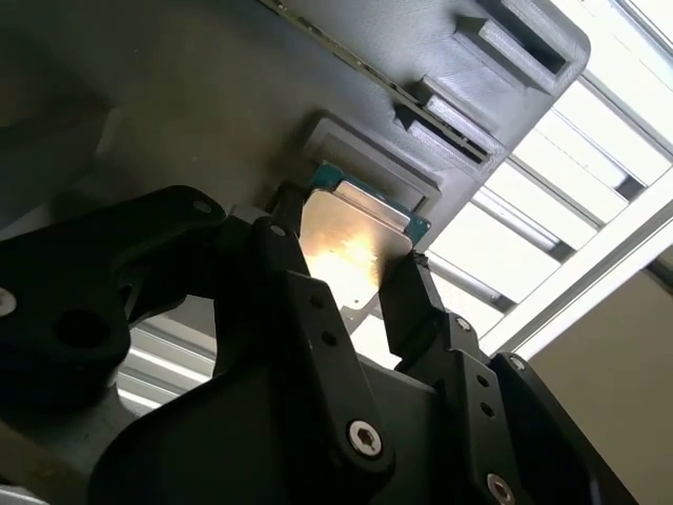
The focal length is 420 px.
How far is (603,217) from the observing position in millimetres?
196

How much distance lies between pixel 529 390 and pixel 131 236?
0.323 ft

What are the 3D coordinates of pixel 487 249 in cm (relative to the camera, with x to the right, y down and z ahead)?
(7.5, -0.1, 20.4)

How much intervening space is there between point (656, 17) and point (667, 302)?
380 mm

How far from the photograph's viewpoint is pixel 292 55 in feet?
0.50

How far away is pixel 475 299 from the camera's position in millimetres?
220

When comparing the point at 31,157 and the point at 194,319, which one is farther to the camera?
the point at 194,319

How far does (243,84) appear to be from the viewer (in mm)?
157

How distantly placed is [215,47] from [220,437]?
0.14m

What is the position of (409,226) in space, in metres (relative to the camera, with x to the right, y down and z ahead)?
(0.026, -0.009, 0.145)

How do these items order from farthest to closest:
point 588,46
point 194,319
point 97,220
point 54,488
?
1. point 194,319
2. point 588,46
3. point 97,220
4. point 54,488

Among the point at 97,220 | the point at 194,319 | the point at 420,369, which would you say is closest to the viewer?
the point at 97,220

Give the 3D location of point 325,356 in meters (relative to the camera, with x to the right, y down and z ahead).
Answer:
(-0.002, 0.018, 0.073)

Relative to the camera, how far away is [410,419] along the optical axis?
3.11 inches

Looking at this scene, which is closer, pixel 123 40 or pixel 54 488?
pixel 54 488

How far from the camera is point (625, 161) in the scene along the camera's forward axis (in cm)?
18.2

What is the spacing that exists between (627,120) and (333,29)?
12.8 cm

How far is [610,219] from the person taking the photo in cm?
19.7

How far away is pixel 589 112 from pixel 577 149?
0.02 meters

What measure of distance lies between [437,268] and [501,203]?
44 millimetres

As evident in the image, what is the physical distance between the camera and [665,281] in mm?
396

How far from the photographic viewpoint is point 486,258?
207 mm

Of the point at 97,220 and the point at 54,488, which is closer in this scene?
the point at 54,488
